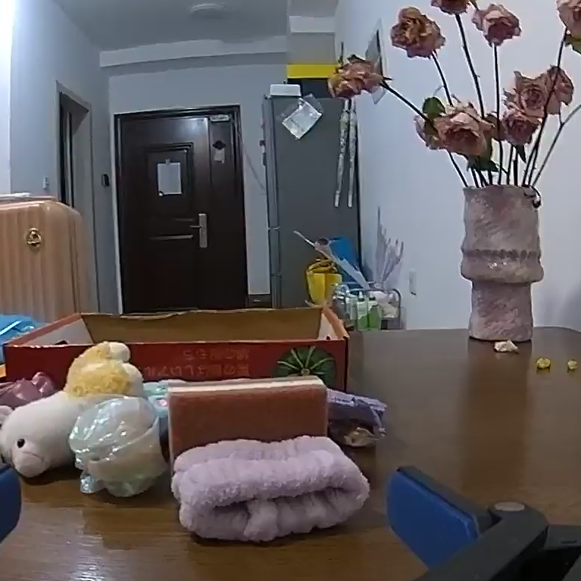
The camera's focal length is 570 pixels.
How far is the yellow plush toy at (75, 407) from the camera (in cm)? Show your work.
Actual span ≈ 11.8 cm
Edges: (1, 455), (136, 369)
Span in the image = √((136 - 1)² + (455 - 369)²) = 160 px
Depth = focal length × actual span / span in the image = 570 × 11.8 / 160 = 42.0 cm
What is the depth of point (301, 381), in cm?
35.2
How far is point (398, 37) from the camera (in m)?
0.67
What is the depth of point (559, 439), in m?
0.39
